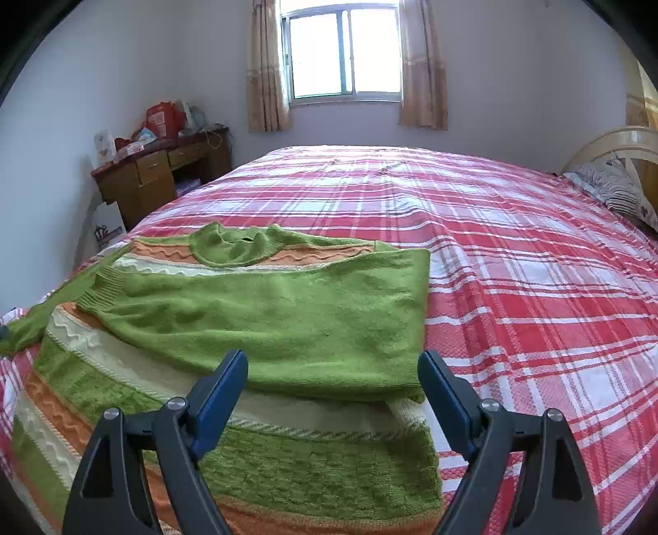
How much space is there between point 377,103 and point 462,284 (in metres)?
2.004

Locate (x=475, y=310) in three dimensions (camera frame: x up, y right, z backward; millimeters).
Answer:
(-22, 117, -181)

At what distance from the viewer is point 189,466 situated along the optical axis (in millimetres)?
44

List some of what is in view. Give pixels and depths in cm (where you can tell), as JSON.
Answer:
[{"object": "red-and-white plaid cover", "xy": [514, 255], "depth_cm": 25.8}, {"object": "patterned pillow", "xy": [612, 185]}]

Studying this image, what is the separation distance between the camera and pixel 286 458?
0.350 feet

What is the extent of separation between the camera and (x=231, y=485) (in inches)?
3.61

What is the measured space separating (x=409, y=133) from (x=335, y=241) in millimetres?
1897

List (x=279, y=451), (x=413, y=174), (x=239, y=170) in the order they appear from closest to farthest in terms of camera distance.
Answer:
(x=279, y=451)
(x=413, y=174)
(x=239, y=170)

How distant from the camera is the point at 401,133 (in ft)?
5.571

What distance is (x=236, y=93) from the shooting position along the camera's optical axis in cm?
164.1

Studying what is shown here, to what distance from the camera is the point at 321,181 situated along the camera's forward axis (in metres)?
0.536

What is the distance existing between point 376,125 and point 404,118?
23.6 cm

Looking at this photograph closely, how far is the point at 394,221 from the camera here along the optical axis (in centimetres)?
34.1

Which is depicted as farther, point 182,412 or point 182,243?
point 182,243

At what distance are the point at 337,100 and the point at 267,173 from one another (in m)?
1.536

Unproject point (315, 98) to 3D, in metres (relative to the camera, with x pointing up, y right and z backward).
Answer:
(1.513, -0.128, -1.663)

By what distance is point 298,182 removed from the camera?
21.07 inches

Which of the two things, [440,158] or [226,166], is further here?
[226,166]
